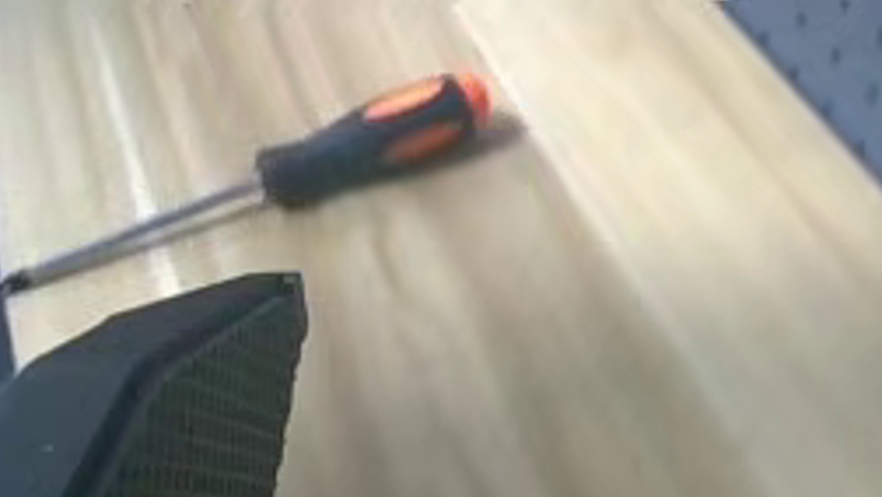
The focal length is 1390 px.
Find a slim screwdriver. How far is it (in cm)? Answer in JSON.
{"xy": [418, 124], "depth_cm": 48.3}
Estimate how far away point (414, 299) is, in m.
0.438
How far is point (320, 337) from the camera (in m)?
0.428
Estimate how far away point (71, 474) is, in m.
0.070
